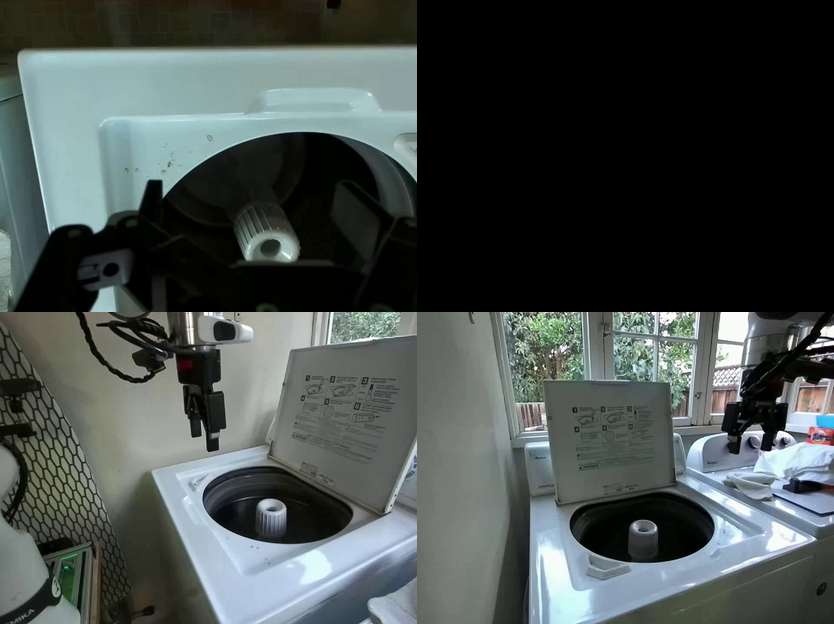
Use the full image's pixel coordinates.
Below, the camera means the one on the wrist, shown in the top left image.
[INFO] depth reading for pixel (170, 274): 3.4 in
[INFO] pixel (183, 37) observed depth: 42.6 in
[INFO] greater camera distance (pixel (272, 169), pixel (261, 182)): Pixel (272, 169)
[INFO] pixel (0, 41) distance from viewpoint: 45.7 in
